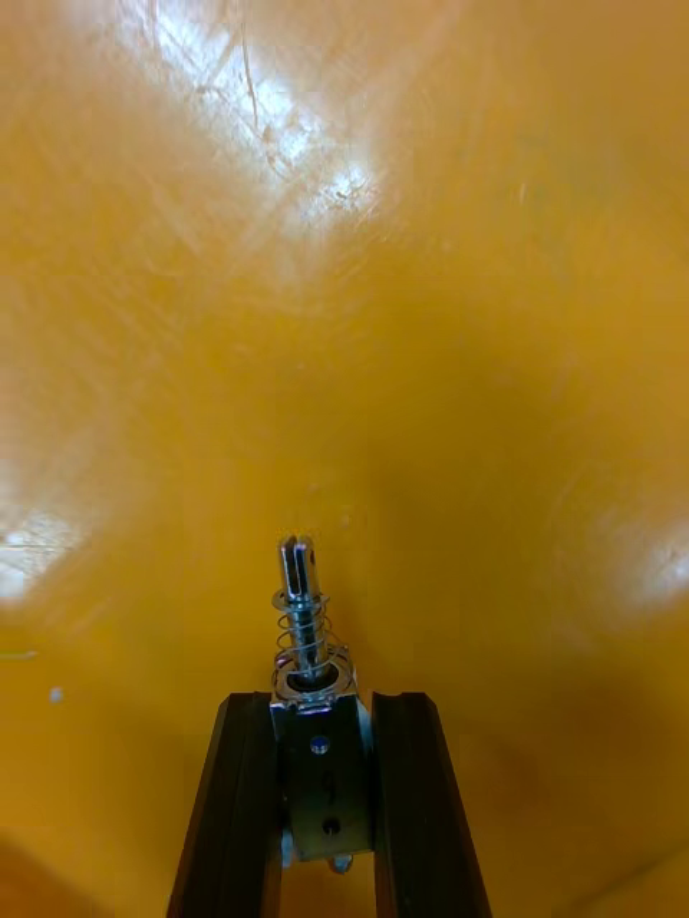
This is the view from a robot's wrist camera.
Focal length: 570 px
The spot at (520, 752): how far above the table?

Approx. 0.0 cm.

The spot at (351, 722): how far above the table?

Approx. 2.3 cm.

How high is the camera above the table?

Approx. 9.9 cm.

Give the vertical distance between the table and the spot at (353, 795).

Approx. 2.7 cm.

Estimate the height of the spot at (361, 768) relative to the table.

Approx. 2.5 cm.

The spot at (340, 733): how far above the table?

Approx. 2.4 cm.

